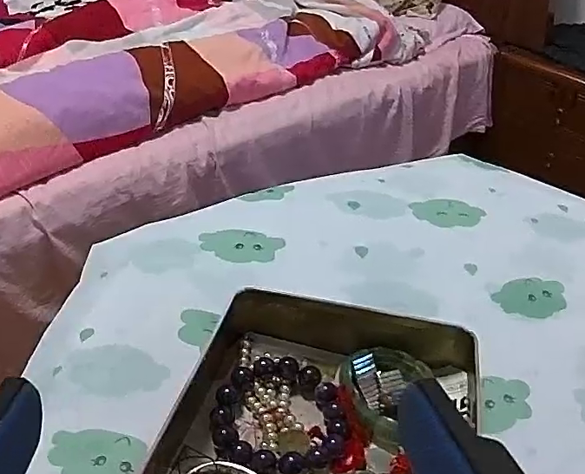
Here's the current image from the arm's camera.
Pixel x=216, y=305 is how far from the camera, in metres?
Maybe 0.367 metres.
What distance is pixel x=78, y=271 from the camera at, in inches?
Estimated at 32.9 inches.
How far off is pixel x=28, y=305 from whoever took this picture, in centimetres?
Close to 78.7 centimetres.
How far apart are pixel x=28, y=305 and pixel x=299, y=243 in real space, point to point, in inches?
roughly 22.4 inches
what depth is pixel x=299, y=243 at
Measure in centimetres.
About 43.1 centimetres.
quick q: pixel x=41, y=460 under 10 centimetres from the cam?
No
